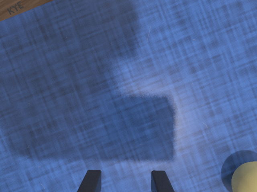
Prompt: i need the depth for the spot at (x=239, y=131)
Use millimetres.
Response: roughly 159 millimetres

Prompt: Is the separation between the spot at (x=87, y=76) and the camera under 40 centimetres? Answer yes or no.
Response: yes

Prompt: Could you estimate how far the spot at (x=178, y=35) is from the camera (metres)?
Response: roughly 0.156 metres

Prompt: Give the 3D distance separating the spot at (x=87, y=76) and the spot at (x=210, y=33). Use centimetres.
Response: roughly 11.8 centimetres

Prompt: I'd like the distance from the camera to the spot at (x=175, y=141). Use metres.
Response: roughly 0.160 metres

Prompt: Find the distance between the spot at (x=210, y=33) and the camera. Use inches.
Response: roughly 6.2 inches

